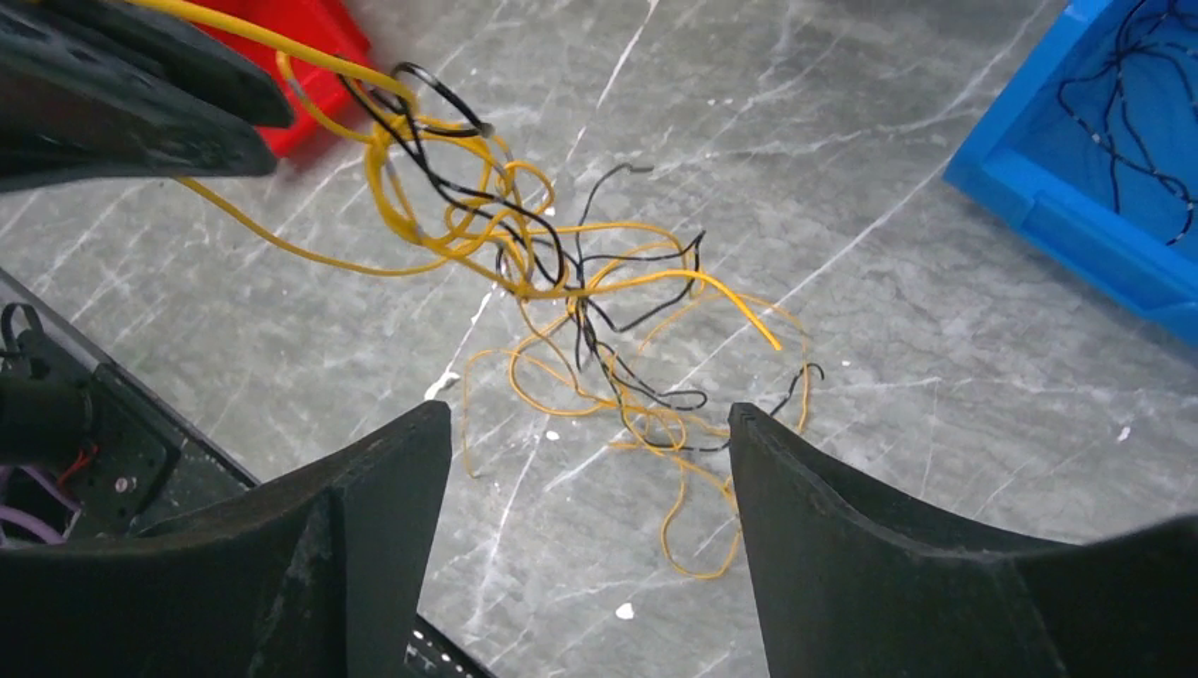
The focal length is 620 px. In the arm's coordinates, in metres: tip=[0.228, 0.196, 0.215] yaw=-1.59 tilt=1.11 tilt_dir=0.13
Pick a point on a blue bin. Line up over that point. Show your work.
Blue bin: at (1029, 165)
Going straight down, the gripper lands at: (706, 446)
Offset right in the picture ≈ 0.157 m
Offset up in the picture ≈ 0.120 m
Picture right, in the arm's axes = (cos(yaw), sin(yaw)) = (cos(-1.59), sin(-1.59)) = (-0.019, -1.000)
Picture up, in the arm's axes = (-sin(yaw), cos(yaw)) = (1.000, -0.019)
Move = offset right * picture right + offset up * picture up = 0.157 * (-0.019, -1.000) + 0.120 * (1.000, -0.019) = (0.117, -0.159) m
New position = tip + move = (0.228, 0.196) + (0.117, -0.159) = (0.345, 0.037) m
Length of the move = sqrt(0.117^2 + (-0.159)^2) = 0.197 m
Lined up before moving (within 0.02 m)? 0.197 >= 0.02, so no
